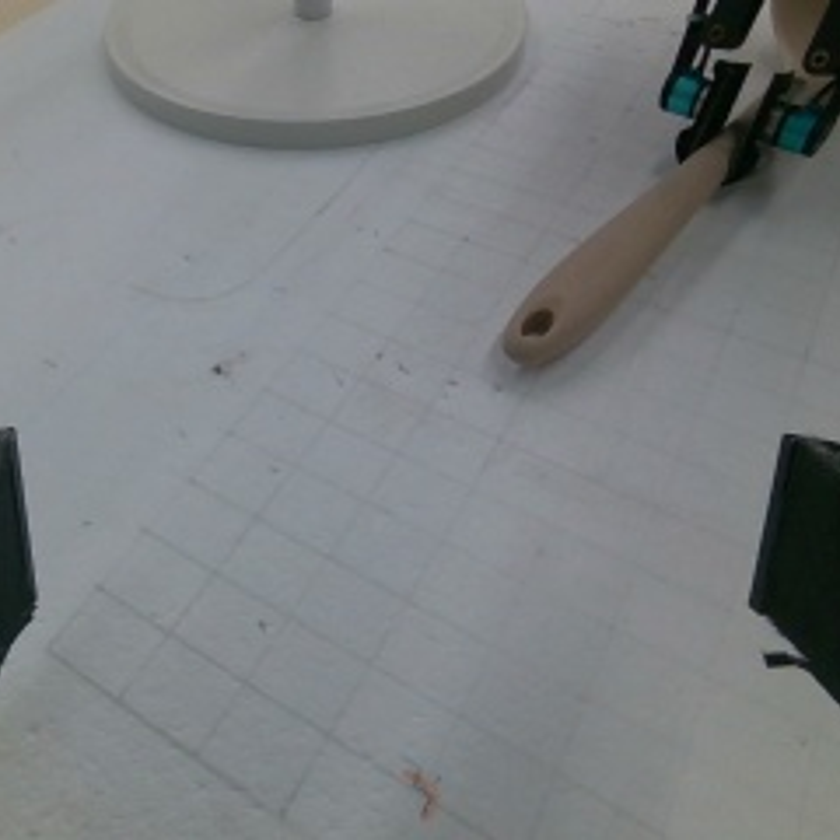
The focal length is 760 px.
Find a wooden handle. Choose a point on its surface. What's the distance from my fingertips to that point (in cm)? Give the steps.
Where the fingertips would meet: at (384, 462), depth ≈ 11.2 cm
Wooden handle: at (596, 274), depth ≈ 24.1 cm
Forward = object depth − fingertip depth = 24.1 − 11.2 = 12.9 cm
Right of the fingertips ≈ 8.0 cm
Down from the fingertips ≈ -5.2 cm
Total distance = √(forward² + right² + down²) = √(12.9² + 8.0² + (-5.2)²) = 16.0 cm
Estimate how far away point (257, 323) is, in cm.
26.0
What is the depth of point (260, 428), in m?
0.231
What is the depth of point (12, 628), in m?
0.090
